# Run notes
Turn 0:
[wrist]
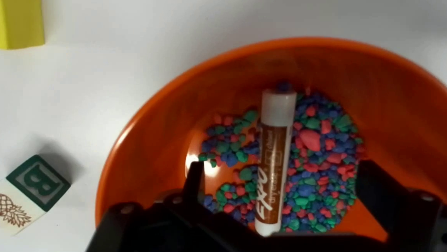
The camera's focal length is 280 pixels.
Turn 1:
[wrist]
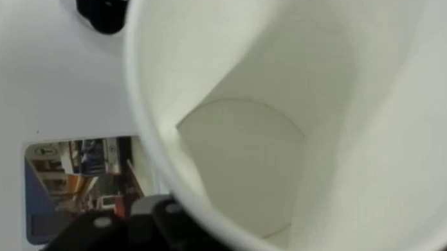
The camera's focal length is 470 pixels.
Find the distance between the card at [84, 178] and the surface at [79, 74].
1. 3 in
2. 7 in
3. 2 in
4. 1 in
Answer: 3
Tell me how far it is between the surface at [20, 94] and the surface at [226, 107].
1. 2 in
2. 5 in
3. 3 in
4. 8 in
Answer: 3
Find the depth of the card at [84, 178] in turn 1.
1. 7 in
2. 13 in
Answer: 1
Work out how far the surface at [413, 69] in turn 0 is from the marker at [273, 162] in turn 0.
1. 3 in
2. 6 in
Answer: 1
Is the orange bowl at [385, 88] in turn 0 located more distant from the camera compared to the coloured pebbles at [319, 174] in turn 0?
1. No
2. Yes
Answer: 1
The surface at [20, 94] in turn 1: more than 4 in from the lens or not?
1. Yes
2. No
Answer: 1
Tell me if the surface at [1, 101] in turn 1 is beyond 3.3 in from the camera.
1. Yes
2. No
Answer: 1
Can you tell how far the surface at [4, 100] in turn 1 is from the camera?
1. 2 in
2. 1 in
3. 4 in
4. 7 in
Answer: 4
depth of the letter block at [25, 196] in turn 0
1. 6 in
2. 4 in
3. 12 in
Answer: 1
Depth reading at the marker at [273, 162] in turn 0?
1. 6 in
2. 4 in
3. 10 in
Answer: 1
